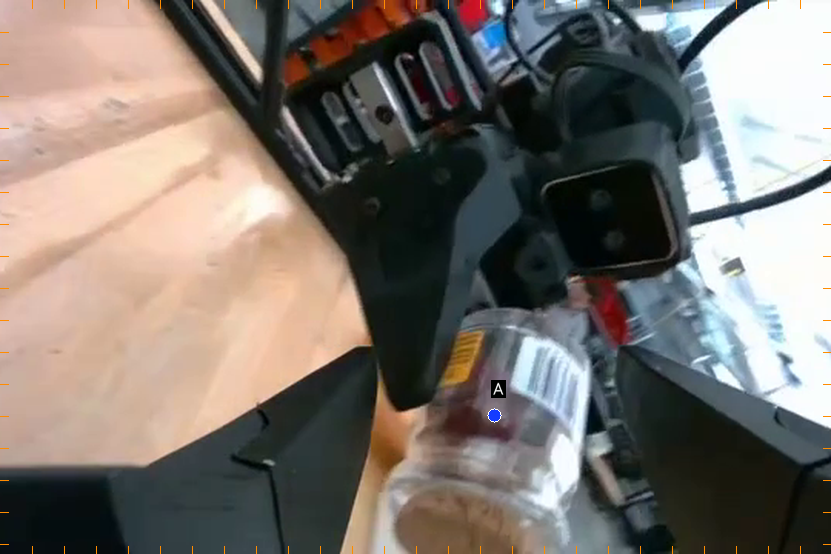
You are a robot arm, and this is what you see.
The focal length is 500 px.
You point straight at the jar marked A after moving 0.0 centimeters to the left and 1.0 centimeters down.
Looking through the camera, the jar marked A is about 10.9 centimeters away.
